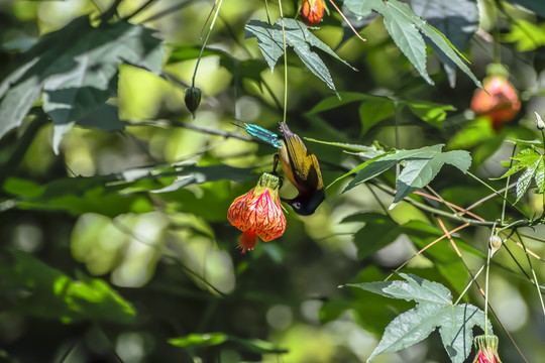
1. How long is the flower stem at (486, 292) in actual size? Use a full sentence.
Lengthwise, the flower stem at (486, 292) comes in at around 58 millimeters.
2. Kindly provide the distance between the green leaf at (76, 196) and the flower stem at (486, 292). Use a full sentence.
Measured in 3D, the distance from the green leaf at (76, 196) to the flower stem at (486, 292) is 330 millimeters.
